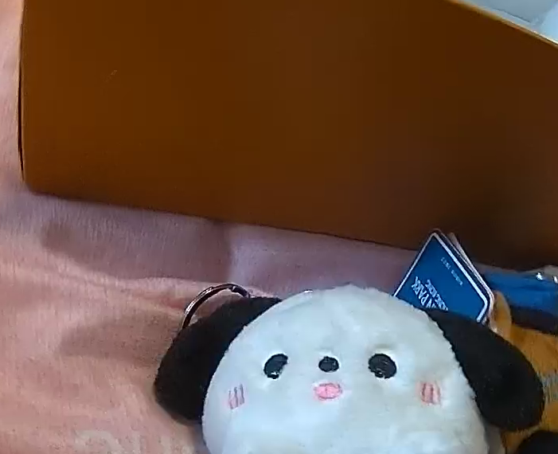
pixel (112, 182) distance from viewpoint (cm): 19.6
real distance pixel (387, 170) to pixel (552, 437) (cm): 10.3
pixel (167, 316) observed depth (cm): 17.5
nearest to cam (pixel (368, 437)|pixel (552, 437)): pixel (368, 437)
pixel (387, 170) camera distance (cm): 19.7
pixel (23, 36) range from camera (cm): 14.1
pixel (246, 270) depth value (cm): 22.0
